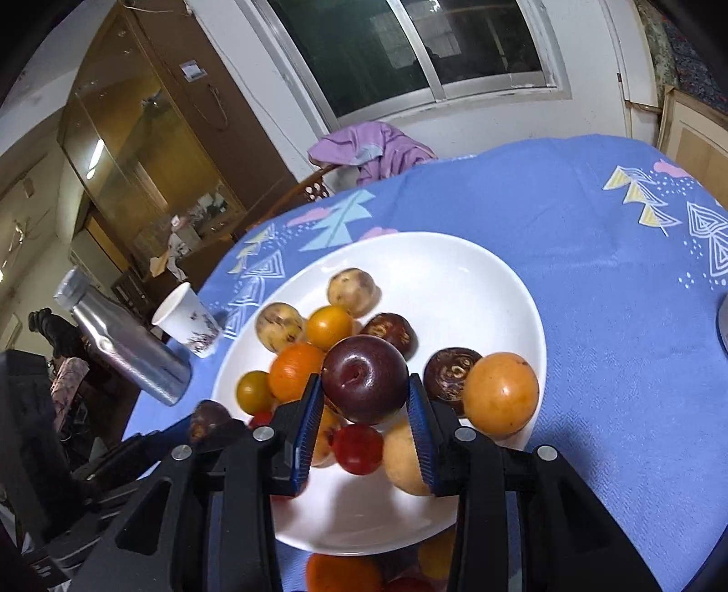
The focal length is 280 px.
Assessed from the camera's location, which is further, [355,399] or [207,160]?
[207,160]

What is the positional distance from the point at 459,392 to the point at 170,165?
5.748 ft

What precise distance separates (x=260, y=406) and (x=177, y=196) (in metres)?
1.740

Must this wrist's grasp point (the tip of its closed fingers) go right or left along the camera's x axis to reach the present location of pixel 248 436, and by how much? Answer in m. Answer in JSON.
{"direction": "left", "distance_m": 0.037}

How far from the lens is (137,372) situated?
25.0 cm

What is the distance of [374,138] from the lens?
823 millimetres

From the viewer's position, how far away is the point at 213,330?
32.5 cm

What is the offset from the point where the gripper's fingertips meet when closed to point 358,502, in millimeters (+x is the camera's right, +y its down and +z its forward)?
(-5, 76, 7)

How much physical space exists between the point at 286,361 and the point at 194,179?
158.0 centimetres

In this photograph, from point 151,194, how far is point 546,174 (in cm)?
195.1

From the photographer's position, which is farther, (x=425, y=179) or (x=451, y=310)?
(x=425, y=179)

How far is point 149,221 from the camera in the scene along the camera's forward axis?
4.487 feet

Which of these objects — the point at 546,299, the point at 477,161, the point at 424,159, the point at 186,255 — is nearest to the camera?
the point at 546,299

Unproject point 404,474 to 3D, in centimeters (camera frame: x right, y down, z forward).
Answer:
(1.8, 7.7, 11.6)

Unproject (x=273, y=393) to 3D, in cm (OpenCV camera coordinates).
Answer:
(-6.9, 6.2, 19.6)

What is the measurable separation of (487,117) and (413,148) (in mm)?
457

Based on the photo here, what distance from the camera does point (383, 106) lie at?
1049 millimetres

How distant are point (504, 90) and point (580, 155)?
3.114 feet

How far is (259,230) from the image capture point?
0.544 m

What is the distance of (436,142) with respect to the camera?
1007mm

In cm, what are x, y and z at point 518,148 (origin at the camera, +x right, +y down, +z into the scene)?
(23.8, -25.2, 33.5)

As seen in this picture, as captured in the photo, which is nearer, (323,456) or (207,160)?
(323,456)

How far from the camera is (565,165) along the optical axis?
10.51 inches

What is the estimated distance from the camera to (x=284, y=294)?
276 mm

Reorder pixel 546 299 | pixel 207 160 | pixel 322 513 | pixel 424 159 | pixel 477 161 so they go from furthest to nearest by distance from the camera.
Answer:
1. pixel 207 160
2. pixel 424 159
3. pixel 477 161
4. pixel 546 299
5. pixel 322 513

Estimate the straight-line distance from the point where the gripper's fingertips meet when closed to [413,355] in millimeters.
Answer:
72

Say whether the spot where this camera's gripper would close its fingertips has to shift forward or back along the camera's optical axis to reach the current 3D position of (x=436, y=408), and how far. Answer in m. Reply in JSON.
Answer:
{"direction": "back", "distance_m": 0.037}
